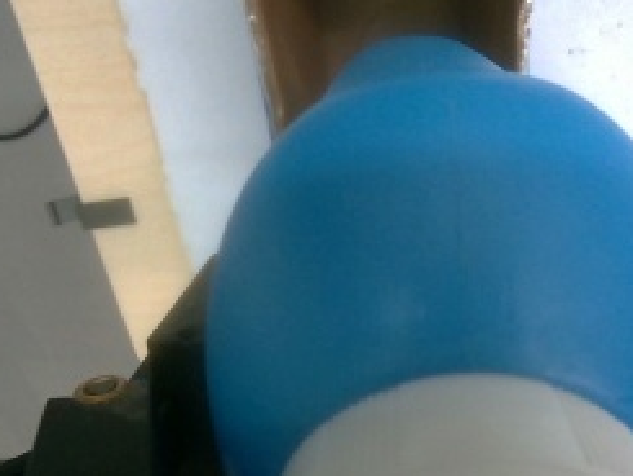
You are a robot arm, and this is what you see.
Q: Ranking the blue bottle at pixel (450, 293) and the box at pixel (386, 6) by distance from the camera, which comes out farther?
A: The more distant is the box.
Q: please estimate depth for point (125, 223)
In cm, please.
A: Its depth is about 44.3 centimetres.
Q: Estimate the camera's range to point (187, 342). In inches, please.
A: Roughly 3.2 inches from the viewpoint.
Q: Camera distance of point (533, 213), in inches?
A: The camera is 2.5 inches from point (533, 213).
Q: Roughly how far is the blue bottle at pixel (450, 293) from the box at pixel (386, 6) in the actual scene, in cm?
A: Best guess: 32.1 centimetres.
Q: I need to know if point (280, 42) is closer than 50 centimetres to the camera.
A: yep
